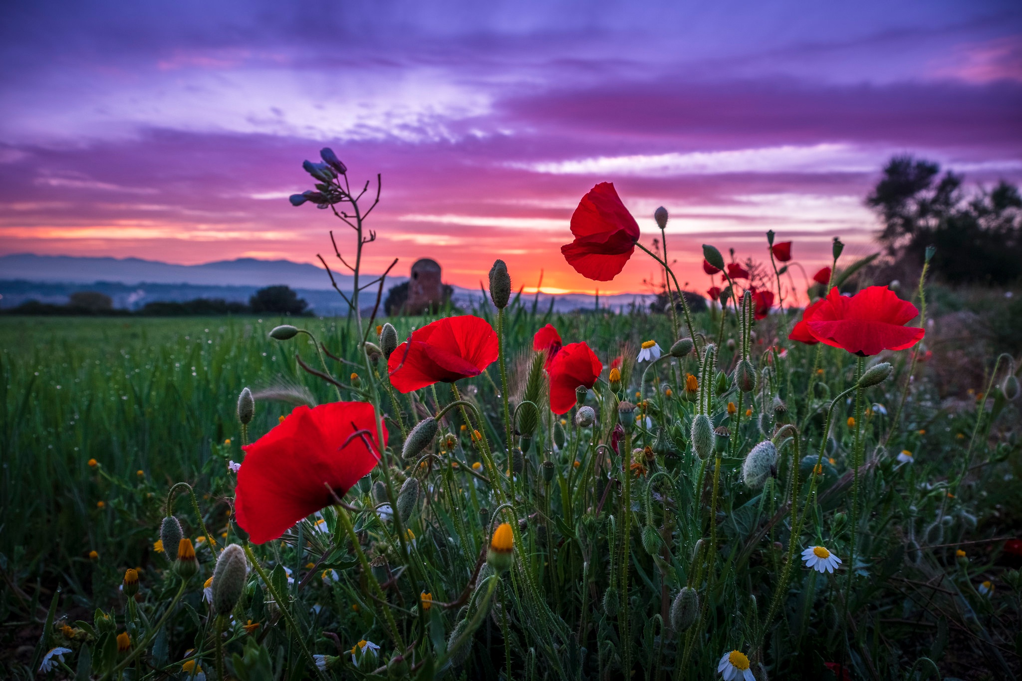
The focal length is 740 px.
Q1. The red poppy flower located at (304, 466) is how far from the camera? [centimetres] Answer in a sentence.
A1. The estimated depth of the red poppy flower located at (304, 466) from the camera is 24.8 cm.

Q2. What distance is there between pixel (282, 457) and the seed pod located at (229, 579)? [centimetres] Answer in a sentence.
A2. The segment joining pixel (282, 457) and the seed pod located at (229, 579) has a length of 4.1 cm.

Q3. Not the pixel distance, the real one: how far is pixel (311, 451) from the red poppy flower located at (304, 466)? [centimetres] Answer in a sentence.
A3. The distance of pixel (311, 451) from the red poppy flower located at (304, 466) is about 0.5 cm.

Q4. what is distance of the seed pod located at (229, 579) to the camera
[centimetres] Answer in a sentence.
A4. In camera coordinates, the seed pod located at (229, 579) has a depth of 23.8 cm.

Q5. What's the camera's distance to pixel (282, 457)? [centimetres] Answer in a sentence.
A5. Pixel (282, 457) sits 24.6 cm from the camera.

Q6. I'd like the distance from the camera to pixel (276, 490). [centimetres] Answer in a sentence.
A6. The image puts pixel (276, 490) at a depth of 25.1 cm.

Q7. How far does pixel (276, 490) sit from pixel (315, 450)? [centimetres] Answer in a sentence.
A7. distance from pixel (315, 450) to pixel (276, 490) is roughly 1.9 cm

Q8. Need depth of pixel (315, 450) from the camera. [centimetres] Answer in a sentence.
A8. The camera sees pixel (315, 450) at a depth of 24.9 cm.

